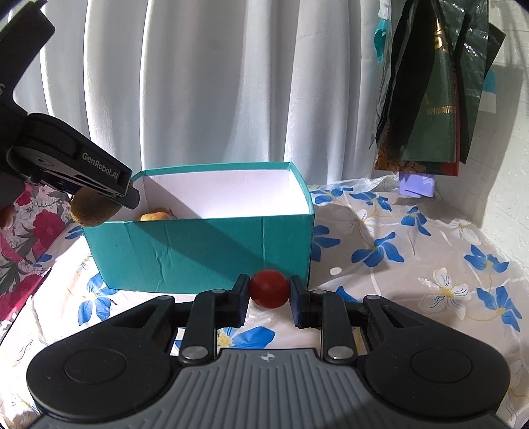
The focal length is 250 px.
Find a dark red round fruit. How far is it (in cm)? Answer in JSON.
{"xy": [268, 285], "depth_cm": 13.1}
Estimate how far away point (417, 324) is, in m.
0.065
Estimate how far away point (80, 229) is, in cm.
43.6
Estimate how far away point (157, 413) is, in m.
0.034
